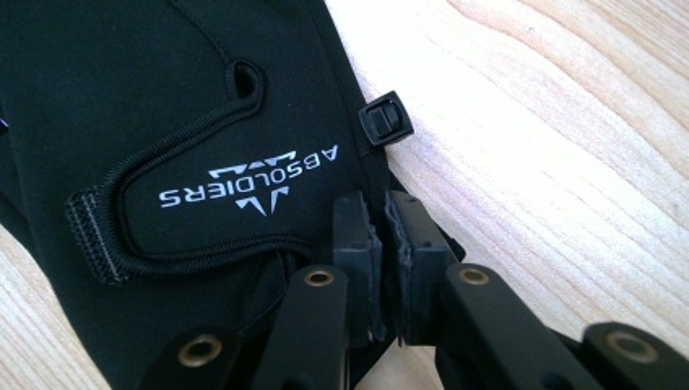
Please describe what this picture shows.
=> A black glove with white lettering and a small black plastic clip lies on a light wood-grain surface, with the dark jaws of a gripper positioned over its edge.
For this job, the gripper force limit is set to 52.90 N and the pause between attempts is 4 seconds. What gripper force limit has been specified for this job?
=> The specified gripper force limit is 52.90 N.
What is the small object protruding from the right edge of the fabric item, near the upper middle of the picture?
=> It is a small black plastic clip or buckle.
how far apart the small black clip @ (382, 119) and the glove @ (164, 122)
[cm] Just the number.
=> 5.5
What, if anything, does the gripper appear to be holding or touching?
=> Possibly the edge of the black glove
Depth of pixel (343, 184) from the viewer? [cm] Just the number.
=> 9.3
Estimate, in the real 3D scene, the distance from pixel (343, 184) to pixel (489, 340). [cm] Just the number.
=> 5.2
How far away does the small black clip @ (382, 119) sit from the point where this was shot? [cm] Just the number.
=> 9.0
